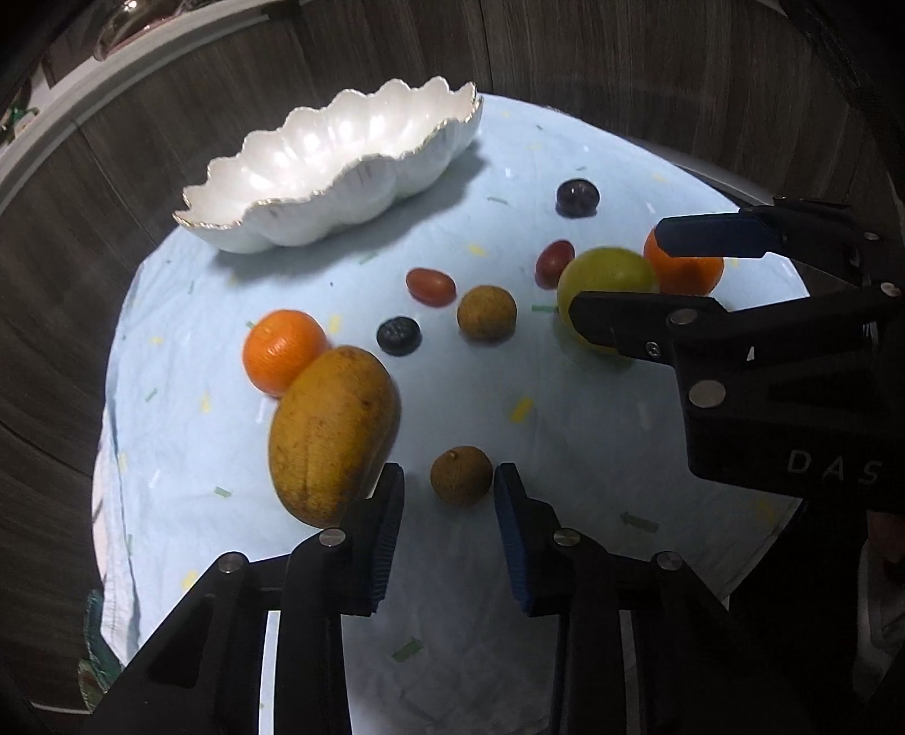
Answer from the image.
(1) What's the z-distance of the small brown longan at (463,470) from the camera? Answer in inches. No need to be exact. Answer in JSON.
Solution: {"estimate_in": 4}
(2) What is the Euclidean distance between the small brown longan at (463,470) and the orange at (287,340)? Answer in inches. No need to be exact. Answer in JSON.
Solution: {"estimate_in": 4}
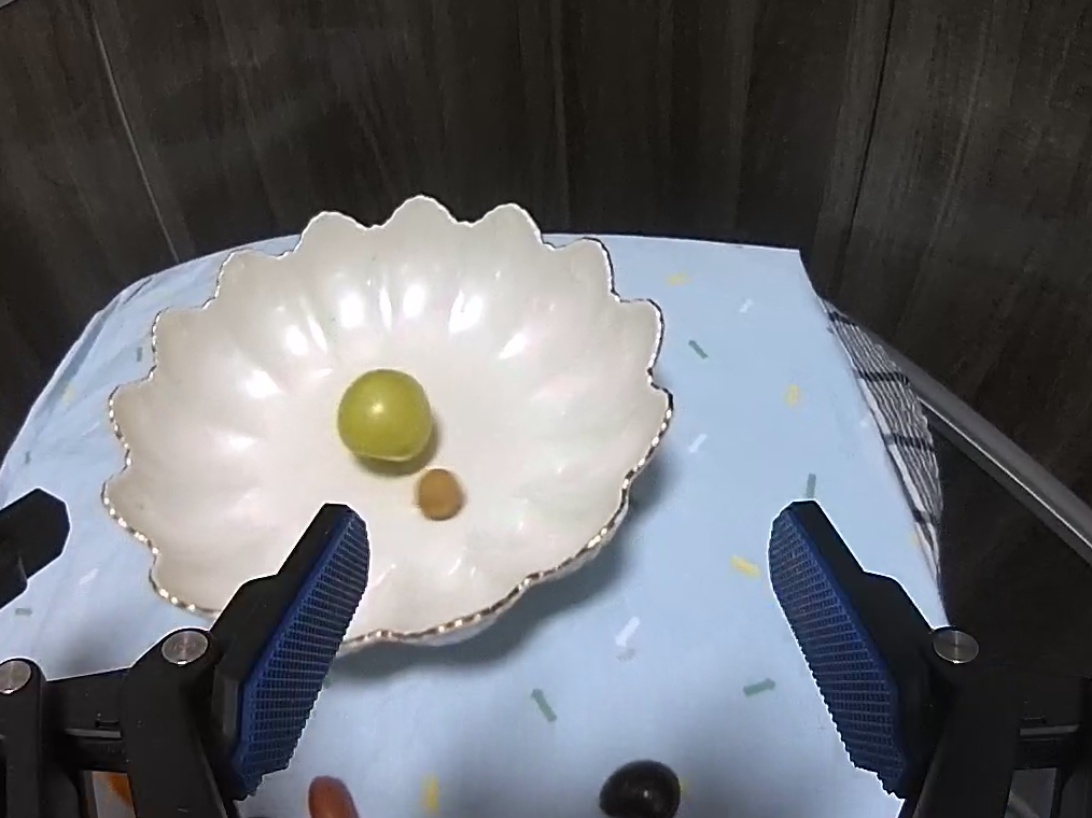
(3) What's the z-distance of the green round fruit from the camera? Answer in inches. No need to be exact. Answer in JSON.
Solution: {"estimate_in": 12}
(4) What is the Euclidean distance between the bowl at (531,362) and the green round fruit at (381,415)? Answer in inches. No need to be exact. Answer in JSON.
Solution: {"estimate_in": 4}
